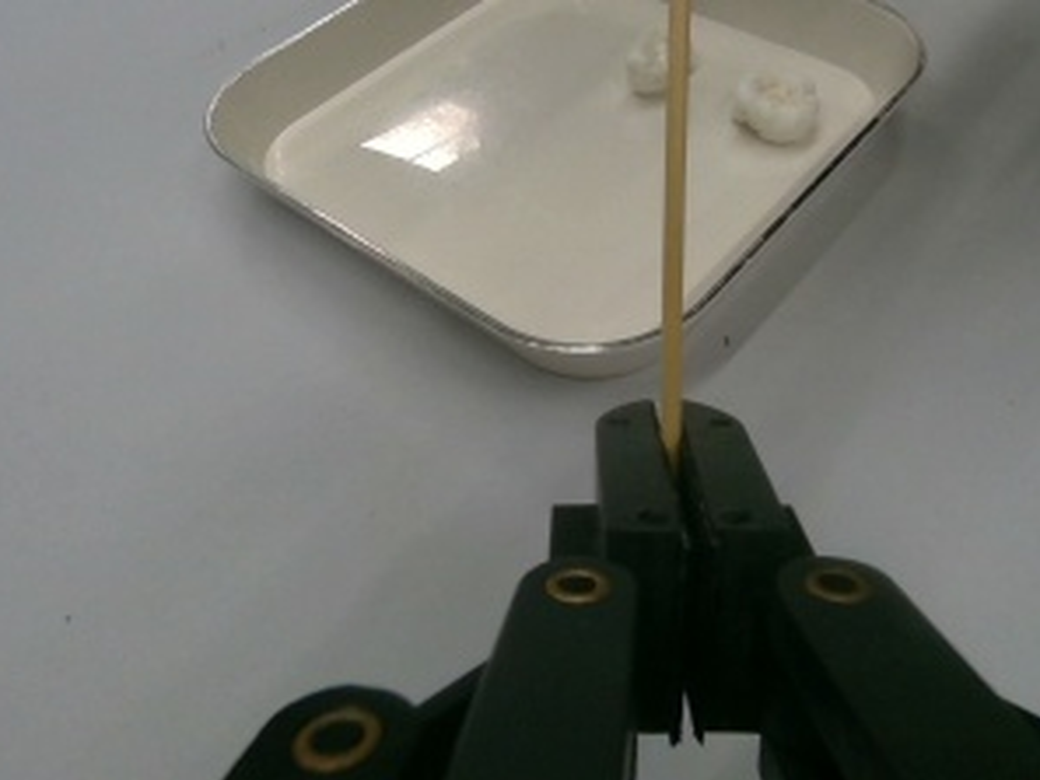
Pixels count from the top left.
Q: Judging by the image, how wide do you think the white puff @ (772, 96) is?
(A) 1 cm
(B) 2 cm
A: B
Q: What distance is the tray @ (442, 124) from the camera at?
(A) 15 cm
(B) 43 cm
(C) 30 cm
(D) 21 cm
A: D
